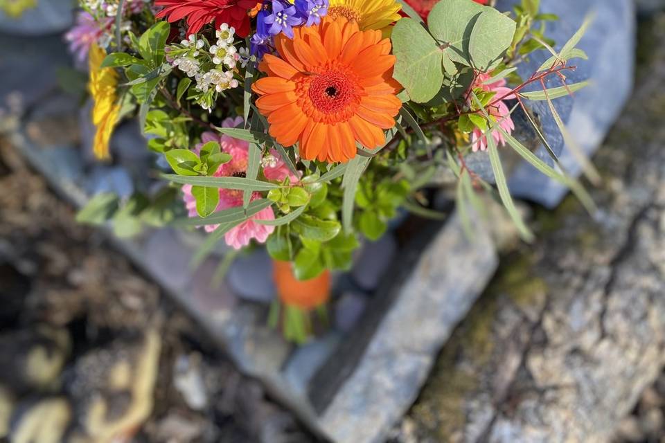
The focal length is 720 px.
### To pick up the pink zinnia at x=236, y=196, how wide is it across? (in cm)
approx. 8.3 cm

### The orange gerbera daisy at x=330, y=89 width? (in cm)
approx. 8.9 cm

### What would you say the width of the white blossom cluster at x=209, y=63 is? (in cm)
approx. 4.5 cm

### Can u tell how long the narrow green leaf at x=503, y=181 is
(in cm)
approx. 11.1 cm

